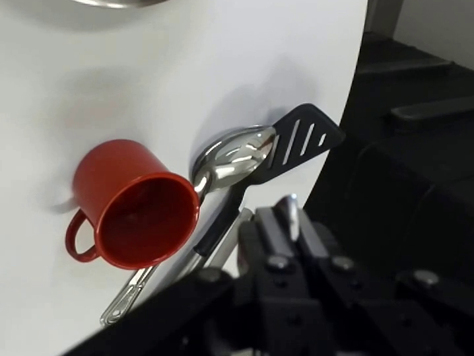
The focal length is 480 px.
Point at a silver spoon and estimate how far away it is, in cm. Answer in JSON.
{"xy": [290, 211], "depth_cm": 16.4}
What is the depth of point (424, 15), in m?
1.23
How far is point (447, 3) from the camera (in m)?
1.17
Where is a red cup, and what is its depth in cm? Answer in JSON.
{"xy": [145, 219], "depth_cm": 41.3}
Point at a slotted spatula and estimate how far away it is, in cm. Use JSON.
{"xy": [302, 140], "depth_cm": 45.5}
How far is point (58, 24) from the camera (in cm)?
35.4
